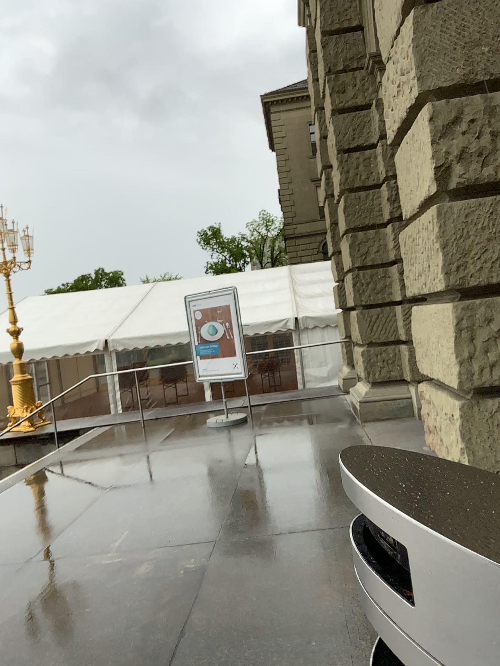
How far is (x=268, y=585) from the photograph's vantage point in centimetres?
309

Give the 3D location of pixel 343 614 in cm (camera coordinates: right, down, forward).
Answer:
(45, 137, 270)

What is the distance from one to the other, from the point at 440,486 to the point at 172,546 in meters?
3.46

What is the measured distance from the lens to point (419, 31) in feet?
9.33

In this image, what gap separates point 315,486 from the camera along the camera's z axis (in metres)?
4.65

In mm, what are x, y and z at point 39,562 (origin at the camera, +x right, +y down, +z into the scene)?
(-1510, 1647, 3971)

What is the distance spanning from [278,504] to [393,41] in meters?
3.30

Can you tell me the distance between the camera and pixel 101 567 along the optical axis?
12.0ft

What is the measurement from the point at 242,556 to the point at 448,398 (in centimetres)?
165

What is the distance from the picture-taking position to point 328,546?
350 cm

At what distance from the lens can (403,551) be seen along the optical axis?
733 millimetres

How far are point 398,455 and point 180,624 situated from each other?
2.43 metres

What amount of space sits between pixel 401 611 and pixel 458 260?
2493mm

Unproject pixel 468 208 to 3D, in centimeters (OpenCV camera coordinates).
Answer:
(108, -61, 277)

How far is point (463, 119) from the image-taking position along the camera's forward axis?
277 cm

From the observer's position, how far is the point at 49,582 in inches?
140

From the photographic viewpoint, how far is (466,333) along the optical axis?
9.00 feet
